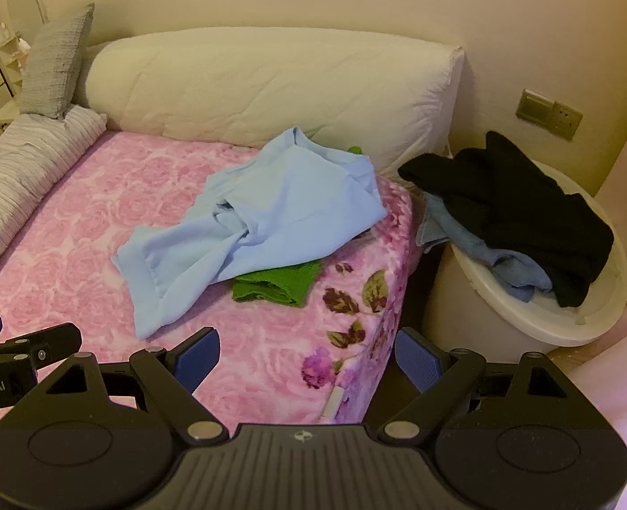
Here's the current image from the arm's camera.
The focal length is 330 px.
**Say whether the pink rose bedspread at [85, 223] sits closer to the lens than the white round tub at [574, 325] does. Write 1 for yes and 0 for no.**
0

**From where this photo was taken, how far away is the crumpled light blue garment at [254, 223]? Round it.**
Approx. 57 cm.

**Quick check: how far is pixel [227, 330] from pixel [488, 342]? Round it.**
Approx. 50 cm.

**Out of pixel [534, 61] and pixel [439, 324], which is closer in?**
Pixel [534, 61].

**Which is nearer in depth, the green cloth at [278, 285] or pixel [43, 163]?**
The green cloth at [278, 285].

